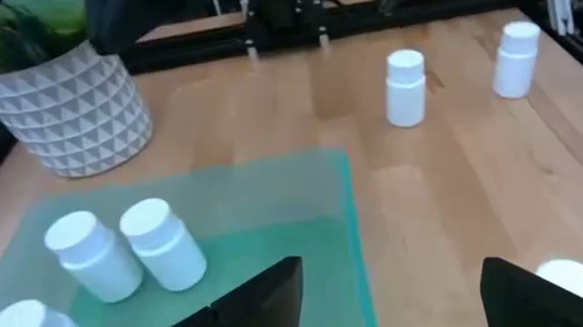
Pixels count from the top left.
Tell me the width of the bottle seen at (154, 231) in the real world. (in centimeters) 3.7 centimeters
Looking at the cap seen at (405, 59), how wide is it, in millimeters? 34 millimeters
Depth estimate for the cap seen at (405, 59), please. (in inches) 15.7 inches
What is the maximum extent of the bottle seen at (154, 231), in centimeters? 7.7 centimeters
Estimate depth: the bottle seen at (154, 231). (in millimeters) 280 millimeters
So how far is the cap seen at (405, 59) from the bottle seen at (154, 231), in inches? 10.9 inches
